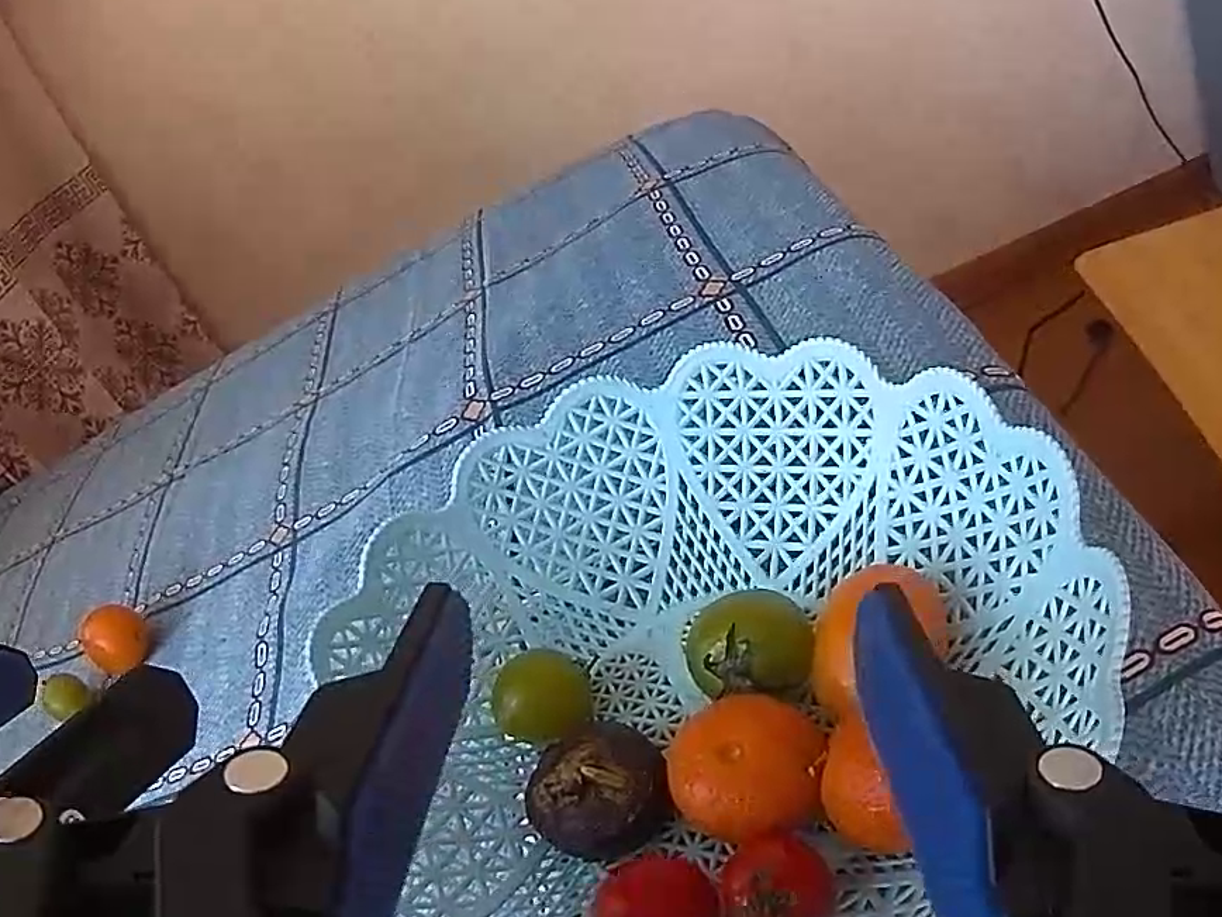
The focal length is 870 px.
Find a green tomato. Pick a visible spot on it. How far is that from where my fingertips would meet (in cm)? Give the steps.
Where the fingertips would meet: at (662, 625), depth ≈ 12.9 cm
Green tomato: at (753, 635), depth ≈ 21.2 cm
Ahead = object depth - fingertip depth = 21.2 - 12.9 = 8.3 cm
Right of the fingertips ≈ 2.4 cm
Down from the fingertips ≈ 2.6 cm
Distance = √(ahead² + right² + down²) = √(8.3² + 2.4² + 2.6²) = 9.0 cm
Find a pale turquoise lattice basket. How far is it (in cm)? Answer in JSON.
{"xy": [590, 528], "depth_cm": 28.4}
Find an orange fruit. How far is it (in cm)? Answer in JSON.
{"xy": [746, 757], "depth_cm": 18.6}
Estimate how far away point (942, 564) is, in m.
0.23
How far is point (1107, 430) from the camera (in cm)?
106.3
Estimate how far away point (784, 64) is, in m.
1.19
